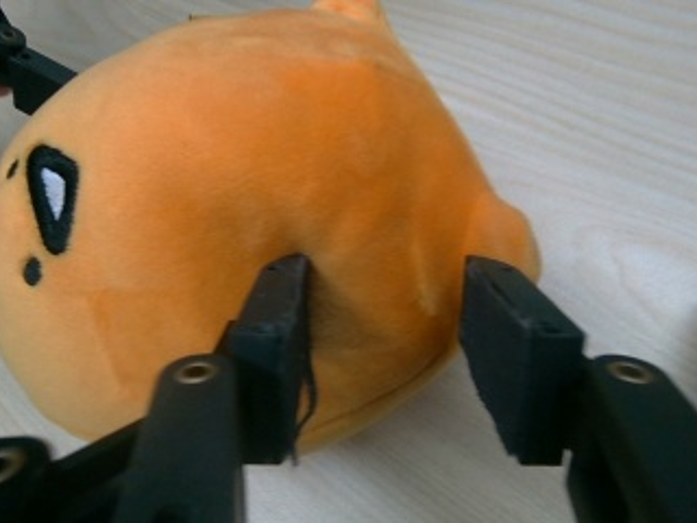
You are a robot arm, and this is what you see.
In three-dimensional space, how far apart are the point at <279, 408> and the point at <521, 284>? Tell me briefly. -> It comes to 48 millimetres.
From this vantage point, how far off is the point at <547, 188>? Tell me briefly. -> About 184 millimetres.
Let me know the depth of the point at <395, 83>. Tell me briefly. -> Roughly 97 millimetres.
I want to know how far the point at <425, 205> is from the camera. Tell me briefly. -> About 100 millimetres.
